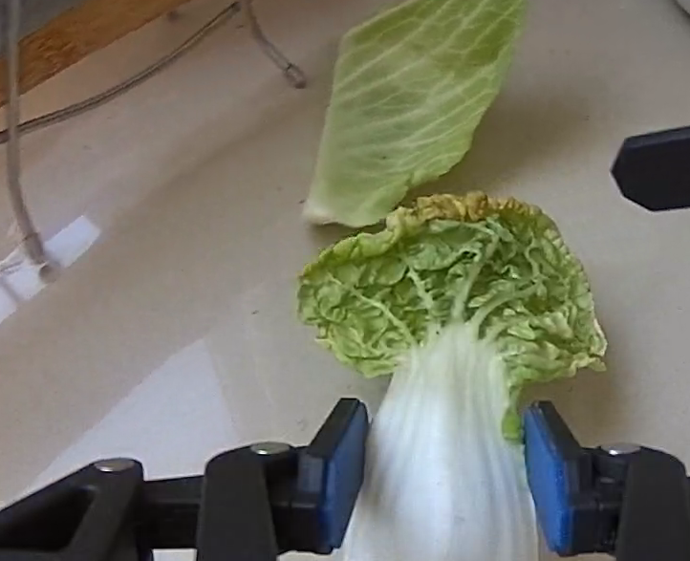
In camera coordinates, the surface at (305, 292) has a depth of 199 millimeters.
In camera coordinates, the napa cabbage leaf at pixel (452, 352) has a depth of 172 millimeters.
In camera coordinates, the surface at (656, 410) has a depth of 214 millimeters.
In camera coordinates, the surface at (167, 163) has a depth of 291 millimeters.
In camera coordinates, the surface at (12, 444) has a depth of 211 millimeters.
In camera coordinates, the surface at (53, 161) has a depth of 295 millimeters.
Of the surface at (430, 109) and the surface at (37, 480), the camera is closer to the surface at (37, 480).
